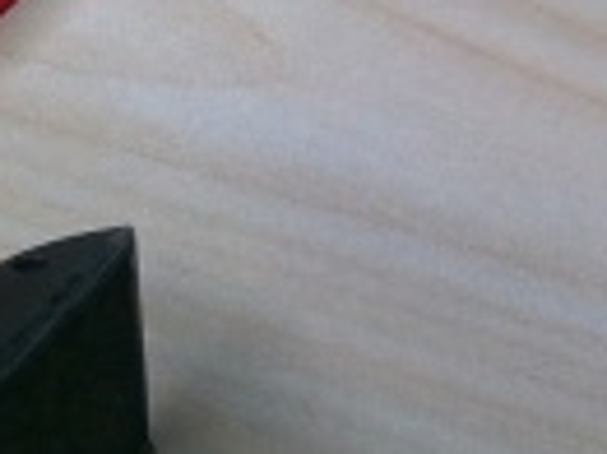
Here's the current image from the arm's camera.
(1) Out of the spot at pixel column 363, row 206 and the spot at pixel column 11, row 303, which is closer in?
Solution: The spot at pixel column 11, row 303
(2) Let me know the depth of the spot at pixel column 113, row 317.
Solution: Approximately 8.1 cm
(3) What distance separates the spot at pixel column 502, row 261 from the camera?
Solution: Approximately 10.9 cm
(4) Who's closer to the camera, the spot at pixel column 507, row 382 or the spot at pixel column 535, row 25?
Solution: The spot at pixel column 507, row 382
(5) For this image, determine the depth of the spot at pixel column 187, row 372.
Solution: Approximately 10.8 cm
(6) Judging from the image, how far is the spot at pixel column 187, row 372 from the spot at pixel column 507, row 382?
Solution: Approximately 3.3 cm
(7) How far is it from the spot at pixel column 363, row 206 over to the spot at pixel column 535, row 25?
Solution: Approximately 3.3 cm
